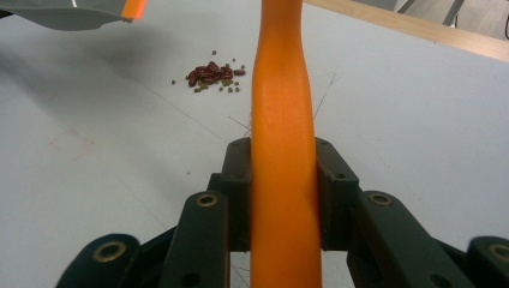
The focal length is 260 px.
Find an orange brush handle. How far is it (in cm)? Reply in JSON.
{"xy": [285, 223], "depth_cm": 7.9}
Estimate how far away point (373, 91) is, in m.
0.292
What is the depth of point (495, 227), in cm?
19.4
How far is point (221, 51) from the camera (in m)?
0.355
